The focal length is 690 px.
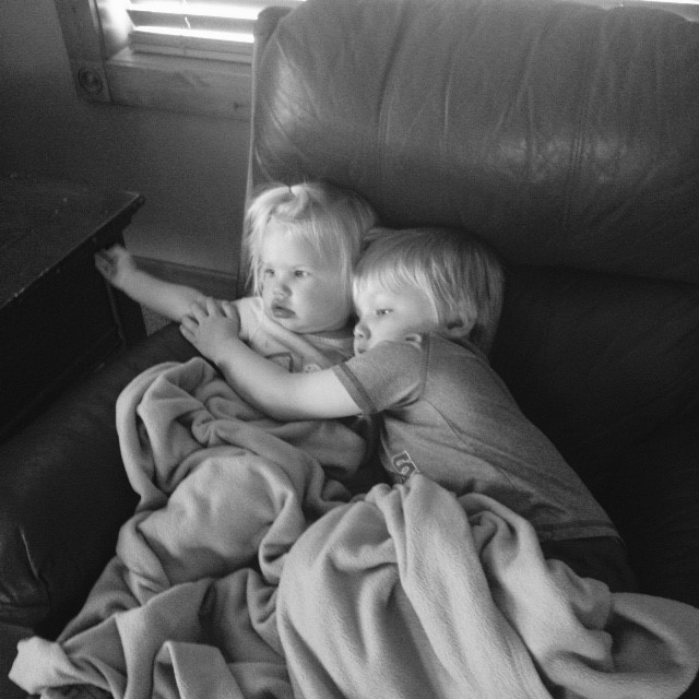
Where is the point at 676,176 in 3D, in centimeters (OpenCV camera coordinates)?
(42, -22, 90)

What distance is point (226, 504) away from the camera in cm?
86

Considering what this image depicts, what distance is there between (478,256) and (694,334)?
13.7 inches

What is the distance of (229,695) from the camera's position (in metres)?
0.71

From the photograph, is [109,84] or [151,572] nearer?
[151,572]

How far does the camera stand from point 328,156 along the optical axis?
1.01 meters

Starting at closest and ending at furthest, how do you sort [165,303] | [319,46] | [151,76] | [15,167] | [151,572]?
[151,572]
[319,46]
[165,303]
[151,76]
[15,167]

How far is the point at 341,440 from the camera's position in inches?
39.8

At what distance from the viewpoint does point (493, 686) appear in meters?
0.68

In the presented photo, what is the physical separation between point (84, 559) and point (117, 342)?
0.58 meters

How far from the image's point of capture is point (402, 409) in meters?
0.98

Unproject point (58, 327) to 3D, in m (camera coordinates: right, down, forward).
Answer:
(-0.48, -0.04, 1.15)

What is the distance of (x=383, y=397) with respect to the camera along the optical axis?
0.94 meters

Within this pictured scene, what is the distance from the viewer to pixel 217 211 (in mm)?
1785

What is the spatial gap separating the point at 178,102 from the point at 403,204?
0.78 metres

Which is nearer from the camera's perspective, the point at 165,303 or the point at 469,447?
the point at 469,447

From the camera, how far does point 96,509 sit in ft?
2.79

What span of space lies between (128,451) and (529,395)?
62 centimetres

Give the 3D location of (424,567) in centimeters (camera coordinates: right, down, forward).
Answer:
(8, 23, 74)

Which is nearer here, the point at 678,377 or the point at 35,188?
the point at 678,377

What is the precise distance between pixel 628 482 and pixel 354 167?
62 centimetres

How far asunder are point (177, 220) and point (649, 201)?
4.13 feet

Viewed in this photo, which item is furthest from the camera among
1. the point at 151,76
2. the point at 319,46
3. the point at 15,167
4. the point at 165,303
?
the point at 15,167
